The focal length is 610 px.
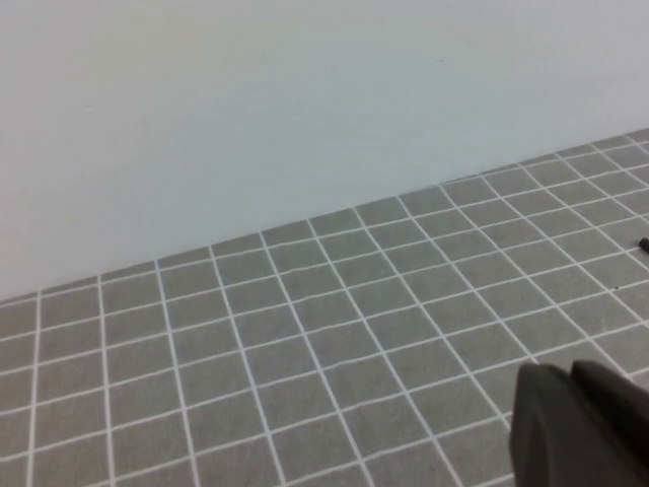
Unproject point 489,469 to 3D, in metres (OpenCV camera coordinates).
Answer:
(0.095, 0.124, 0.350)

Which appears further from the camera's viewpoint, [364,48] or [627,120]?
[627,120]

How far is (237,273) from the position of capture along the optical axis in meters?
0.513

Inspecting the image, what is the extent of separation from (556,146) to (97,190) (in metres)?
0.437

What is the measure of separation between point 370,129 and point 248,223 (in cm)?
13.7

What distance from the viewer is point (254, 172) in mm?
524

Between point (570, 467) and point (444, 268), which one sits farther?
point (444, 268)

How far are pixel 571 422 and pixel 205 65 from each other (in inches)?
16.30

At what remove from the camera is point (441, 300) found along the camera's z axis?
0.468 meters

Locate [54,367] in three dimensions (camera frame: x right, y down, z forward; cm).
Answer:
(-19.4, 8.5, 45.0)

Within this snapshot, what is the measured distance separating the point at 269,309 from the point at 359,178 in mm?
159

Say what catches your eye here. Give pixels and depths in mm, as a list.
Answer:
- pen (645, 246): 498 mm

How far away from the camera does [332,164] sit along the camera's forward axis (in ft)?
1.771

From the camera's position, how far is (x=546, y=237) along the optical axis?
1.707ft

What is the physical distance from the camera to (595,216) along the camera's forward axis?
21.26 inches

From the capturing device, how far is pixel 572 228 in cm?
52.8

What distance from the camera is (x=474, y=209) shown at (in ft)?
1.834

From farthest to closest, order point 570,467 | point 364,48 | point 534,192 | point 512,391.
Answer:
point 534,192, point 364,48, point 512,391, point 570,467
